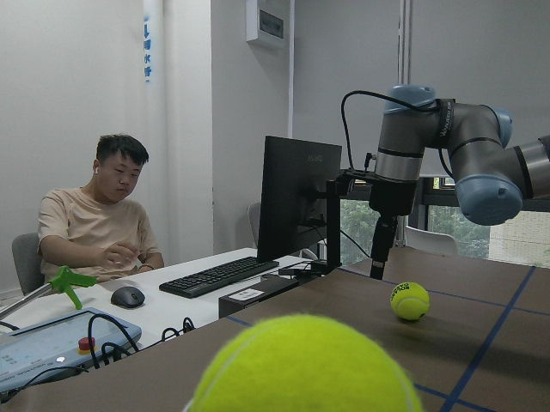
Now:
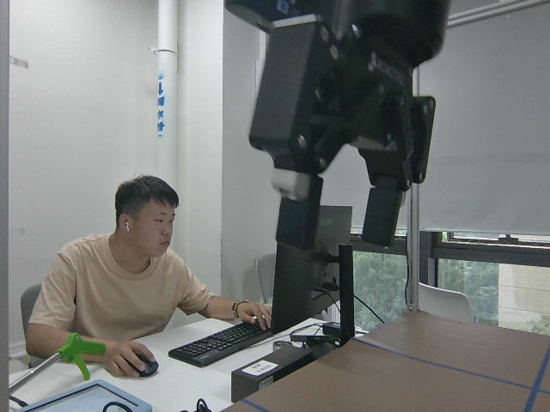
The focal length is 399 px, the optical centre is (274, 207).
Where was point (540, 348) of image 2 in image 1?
[518, 275]
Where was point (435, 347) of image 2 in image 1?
[417, 274]
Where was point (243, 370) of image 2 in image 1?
[230, 296]
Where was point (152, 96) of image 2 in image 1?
[138, 40]
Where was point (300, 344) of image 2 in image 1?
[287, 277]
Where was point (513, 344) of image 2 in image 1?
[493, 272]
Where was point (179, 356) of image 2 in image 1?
[169, 289]
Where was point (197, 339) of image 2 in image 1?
[187, 275]
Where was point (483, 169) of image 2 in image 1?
hidden
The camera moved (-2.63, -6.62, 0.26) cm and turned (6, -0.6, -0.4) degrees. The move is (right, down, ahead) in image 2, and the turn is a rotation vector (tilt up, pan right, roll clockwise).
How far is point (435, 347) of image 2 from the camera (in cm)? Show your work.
In image 1: (417, 274)
Lens distortion: small
With the camera's turn undone = (417, 274) rotated by (-6, 0.6, 0.4) degrees = (425, 319)
Shift in y = 319 − 347 = -28 px
Pixels from centre = 319 − 207 = 112 px
Depth = (focal length × move down − pixels from centre × move ahead) ÷ shift = (399 × (-6.62) − 112 × 0.26) ÷ (-28) = (-2641.38 − 29.12) ÷ (-28) = -2670.5 ÷ (-28) = 95.4 cm
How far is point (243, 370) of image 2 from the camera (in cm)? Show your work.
In image 1: (230, 296)
Lens distortion: small
With the camera's turn undone = (230, 296) rotated by (-6, 0.6, 0.4) degrees = (232, 341)
Shift in y = 341 − 370 = -29 px
Pixels from centre = 341 − 207 = 134 px
Depth = (focal length × move down − pixels from centre × move ahead) ÷ shift = (399 × (-6.62) − 134 × 0.26) ÷ (-29) = (-2641.38 − 34.84) ÷ (-29) = -2676.22 ÷ (-29) = 92.3 cm
